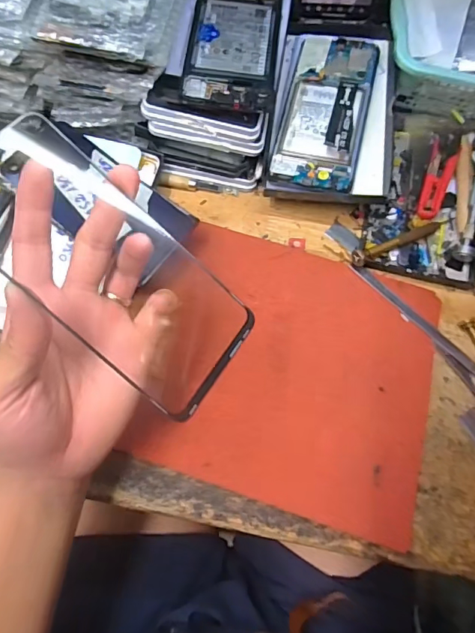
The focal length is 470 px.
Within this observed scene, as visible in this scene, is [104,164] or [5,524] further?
[104,164]

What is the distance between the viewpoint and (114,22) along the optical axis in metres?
0.307

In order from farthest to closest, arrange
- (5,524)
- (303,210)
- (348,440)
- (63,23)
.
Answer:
1. (303,210)
2. (348,440)
3. (63,23)
4. (5,524)

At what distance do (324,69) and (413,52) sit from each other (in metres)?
0.077

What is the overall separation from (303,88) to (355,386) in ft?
0.844

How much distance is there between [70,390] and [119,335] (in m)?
0.041

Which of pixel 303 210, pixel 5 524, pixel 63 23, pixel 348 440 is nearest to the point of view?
pixel 5 524

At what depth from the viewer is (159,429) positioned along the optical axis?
0.356 m

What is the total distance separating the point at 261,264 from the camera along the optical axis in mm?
399

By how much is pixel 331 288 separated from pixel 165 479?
19.9 cm

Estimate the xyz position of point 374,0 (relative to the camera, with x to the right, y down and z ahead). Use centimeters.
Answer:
(12.8, -29.5, 42.3)

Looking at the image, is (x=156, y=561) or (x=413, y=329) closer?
(x=413, y=329)

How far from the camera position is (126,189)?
9.54 inches

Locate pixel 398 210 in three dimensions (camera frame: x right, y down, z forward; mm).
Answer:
(145, -97, 427)

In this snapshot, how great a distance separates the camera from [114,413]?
0.277 m

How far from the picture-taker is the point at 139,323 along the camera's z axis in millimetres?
283

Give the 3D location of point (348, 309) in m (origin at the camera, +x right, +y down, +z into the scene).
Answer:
(0.090, -0.007, 0.393)

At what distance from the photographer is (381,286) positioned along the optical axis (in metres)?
0.407

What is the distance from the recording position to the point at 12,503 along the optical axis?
26.9 cm

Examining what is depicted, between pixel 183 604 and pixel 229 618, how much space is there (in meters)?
0.043

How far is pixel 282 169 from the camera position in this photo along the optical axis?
1.282 feet

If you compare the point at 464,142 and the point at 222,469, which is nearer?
the point at 222,469

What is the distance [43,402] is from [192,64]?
0.917 feet
